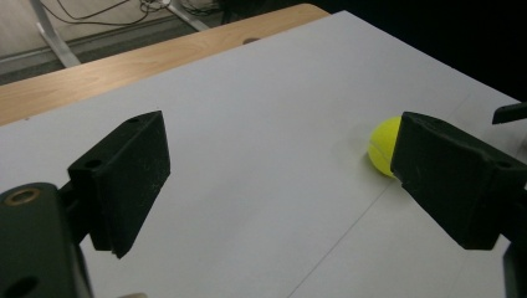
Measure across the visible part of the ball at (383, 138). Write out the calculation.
True size ≈ 5.2 cm
Edge pixels: (380, 170), (385, 121)
Size in pixels = √((385 - 380)² + (170 - 121)²) = 49 px
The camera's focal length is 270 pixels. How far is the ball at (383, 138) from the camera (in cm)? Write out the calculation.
Depth = focal length × true size / size in pixels = 270 × 5.2 / 49 = 28.7 cm
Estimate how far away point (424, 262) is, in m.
0.242
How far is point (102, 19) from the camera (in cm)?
172.9
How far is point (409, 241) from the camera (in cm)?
25.4
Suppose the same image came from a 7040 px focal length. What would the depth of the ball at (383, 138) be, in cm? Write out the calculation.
Depth = focal length × true size / size in pixels = 7040 × 5.2 / 49 = 747.1 cm
